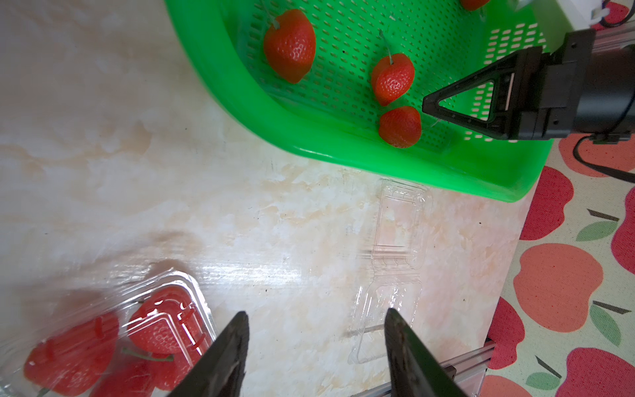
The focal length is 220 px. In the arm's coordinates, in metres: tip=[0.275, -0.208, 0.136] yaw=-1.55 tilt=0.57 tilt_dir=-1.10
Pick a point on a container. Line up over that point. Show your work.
Container: at (129, 345)
Where the gripper would land: (245, 226)
Error right in the picture: about -0.089 m
Error up in the picture: about -0.063 m
Picture right, in the arm's axes = (cos(yaw), sin(yaw)) = (cos(-1.55), sin(-1.55)) = (0.021, -1.000)
Picture up, in the arm's axes = (-sin(yaw), cos(yaw)) = (1.000, 0.021)
Move = error right * picture right + error up * picture up = -0.089 * (0.021, -1.000) + (-0.063) * (1.000, 0.021) = (-0.065, 0.088) m
Target = tip + move = (0.275, -0.208) + (-0.065, 0.088) = (0.210, -0.120) m
Distance to move = sqrt((-0.065)^2 + 0.088^2) = 0.109 m
Lined up to begin with (within 0.02 m)? 0.109 >= 0.02, so no
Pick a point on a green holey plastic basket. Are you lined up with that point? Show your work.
Green holey plastic basket: at (312, 106)
Where the gripper would land: (245, 226)
Error right in the picture: about 0.066 m
Error up in the picture: about 0.098 m
Picture right, in the arm's axes = (cos(yaw), sin(yaw)) = (cos(-1.55), sin(-1.55)) = (0.021, -1.000)
Picture up, in the arm's axes = (-sin(yaw), cos(yaw)) = (1.000, 0.021)
Move = error right * picture right + error up * picture up = 0.066 * (0.021, -1.000) + 0.098 * (1.000, 0.021) = (0.099, -0.064) m
Target = tip + move = (0.275, -0.208) + (0.099, -0.064) = (0.374, -0.272) m
Distance to move = sqrt(0.099^2 + (-0.064)^2) = 0.118 m
Lined up (within 0.02 m)? 0.118 >= 0.02, so no
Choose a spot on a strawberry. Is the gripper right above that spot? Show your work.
Strawberry: at (289, 36)
Where the gripper would land: (245, 226)
Error right in the picture: about 0.033 m
Error up in the picture: about 0.135 m
Picture right, in the arm's axes = (cos(yaw), sin(yaw)) = (cos(-1.55), sin(-1.55)) = (0.021, -1.000)
Picture up, in the arm's axes = (-sin(yaw), cos(yaw)) = (1.000, 0.021)
Move = error right * picture right + error up * picture up = 0.033 * (0.021, -1.000) + 0.135 * (1.000, 0.021) = (0.136, -0.030) m
Target = tip + move = (0.275, -0.208) + (0.136, -0.030) = (0.411, -0.238) m
Distance to move = sqrt(0.136^2 + (-0.030)^2) = 0.139 m
Lined up (within 0.02 m)? 0.139 >= 0.02, so no
